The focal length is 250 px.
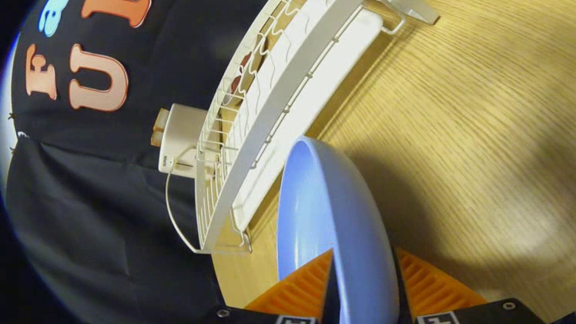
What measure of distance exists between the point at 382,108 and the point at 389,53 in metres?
0.06

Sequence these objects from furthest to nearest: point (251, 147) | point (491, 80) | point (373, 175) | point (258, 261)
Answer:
point (258, 261), point (251, 147), point (373, 175), point (491, 80)

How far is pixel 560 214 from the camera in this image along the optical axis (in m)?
0.06

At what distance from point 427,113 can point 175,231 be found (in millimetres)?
986

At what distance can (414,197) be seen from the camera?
138 mm

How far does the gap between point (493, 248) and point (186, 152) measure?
22.55 inches

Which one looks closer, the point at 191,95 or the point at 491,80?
the point at 491,80

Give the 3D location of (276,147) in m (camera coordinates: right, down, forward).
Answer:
(-0.015, -0.020, 0.314)

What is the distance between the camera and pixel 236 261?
0.43 metres

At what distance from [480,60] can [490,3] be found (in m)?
0.06

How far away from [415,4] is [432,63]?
0.170 feet

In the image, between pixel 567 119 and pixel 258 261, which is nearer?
pixel 567 119

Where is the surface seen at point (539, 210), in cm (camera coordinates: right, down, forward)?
(10.9, 2.9, 6.9)

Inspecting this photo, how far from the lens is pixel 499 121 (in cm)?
9.5

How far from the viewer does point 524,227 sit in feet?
0.24

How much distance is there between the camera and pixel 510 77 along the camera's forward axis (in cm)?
8.8

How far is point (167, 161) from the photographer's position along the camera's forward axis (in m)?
0.54

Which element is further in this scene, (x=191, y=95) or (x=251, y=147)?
(x=191, y=95)

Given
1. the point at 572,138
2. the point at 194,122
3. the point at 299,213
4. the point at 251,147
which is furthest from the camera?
the point at 194,122

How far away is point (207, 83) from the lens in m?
0.77

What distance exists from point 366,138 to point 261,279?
280mm

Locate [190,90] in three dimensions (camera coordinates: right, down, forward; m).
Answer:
(-0.341, -0.260, 0.774)

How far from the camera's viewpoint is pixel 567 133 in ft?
0.19
